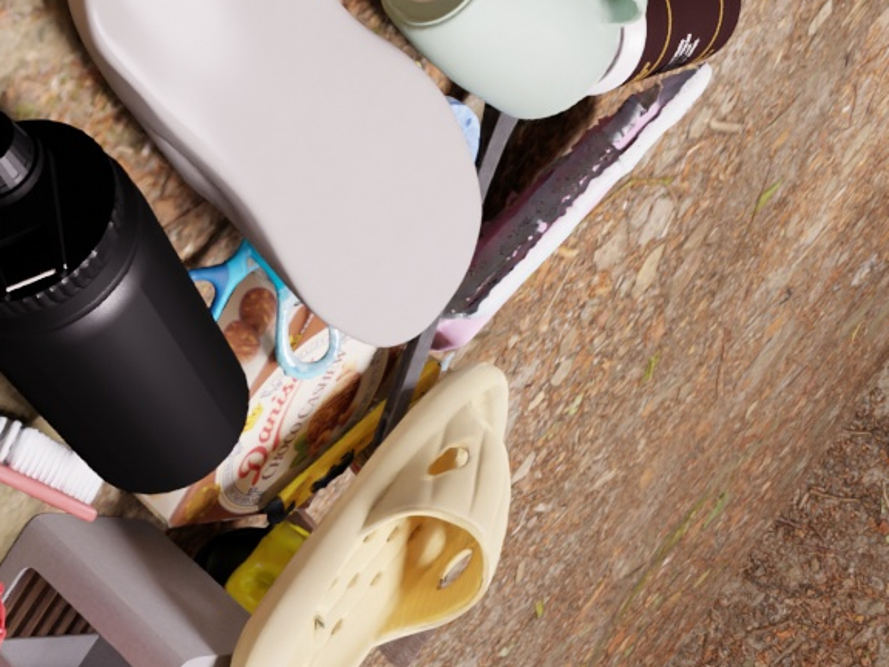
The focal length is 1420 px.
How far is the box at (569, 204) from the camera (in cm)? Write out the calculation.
Endpoints: (707, 63), (434, 351)
Physical size ≈ 23.3 cm
Apparent size = √((707 − 434)² + (351 − 63)²) = 397 px
Distance from the camera = focal length × physical size ÷ apparent size = 1420 × 23.3 ÷ 397 = 83.3 cm
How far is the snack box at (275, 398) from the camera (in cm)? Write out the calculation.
Endpoints: (314, 311), (172, 527)
Physical size ≈ 14.4 cm
Apparent size = √((314 − 172)² + (527 − 311)²) = 258 px
Distance from the camera = focal length × physical size ÷ apparent size = 1420 × 14.4 ÷ 258 = 79.3 cm
